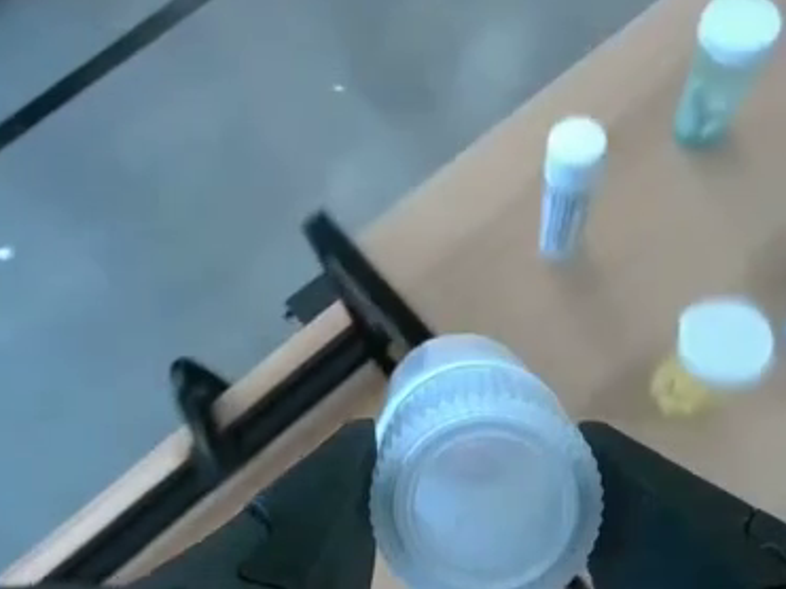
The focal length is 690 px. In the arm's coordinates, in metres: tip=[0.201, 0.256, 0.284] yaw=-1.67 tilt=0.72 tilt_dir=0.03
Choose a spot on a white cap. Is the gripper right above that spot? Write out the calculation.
White cap: at (740, 22)
Going straight down, the gripper lands at: (489, 455)
Offset right in the image ≈ 0.091 m
Offset up in the image ≈ 0.167 m
Image right, in the arm's axes = (cos(yaw), sin(yaw)) = (cos(-1.67), sin(-1.67)) = (-0.099, -0.995)
Image up, in the arm's axes = (-sin(yaw), cos(yaw)) = (0.995, -0.099)
Move = offset right × image right + offset up × image up = 0.091 × (-0.099, -0.995) + 0.167 × (0.995, -0.099) = (0.157, -0.107) m
Target = tip + move = (0.201, 0.256) + (0.157, -0.107) = (0.358, 0.149) m
Distance to move = √(0.157² + (-0.107)²) = 0.190 m
Lined up (within 0.02 m)? 0.190 ≥ 0.02, so no
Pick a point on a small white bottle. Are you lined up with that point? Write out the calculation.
Small white bottle: at (575, 153)
Going straight down, the gripper lands at: (489, 455)
Offset right in the image ≈ 0.028 m
Offset up in the image ≈ 0.109 m
Image right, in the arm's axes = (cos(yaw), sin(yaw)) = (cos(-1.67), sin(-1.67)) = (-0.099, -0.995)
Image up, in the arm's axes = (-sin(yaw), cos(yaw)) = (0.995, -0.099)
Move = offset right × image right + offset up × image up = 0.028 × (-0.099, -0.995) + 0.109 × (0.995, -0.099) = (0.106, -0.039) m
Target = tip + move = (0.201, 0.256) + (0.106, -0.039) = (0.307, 0.217) m
Distance to move = √(0.106² + (-0.039)²) = 0.113 m
Lined up (within 0.02 m)? 0.113 ≥ 0.02, so no
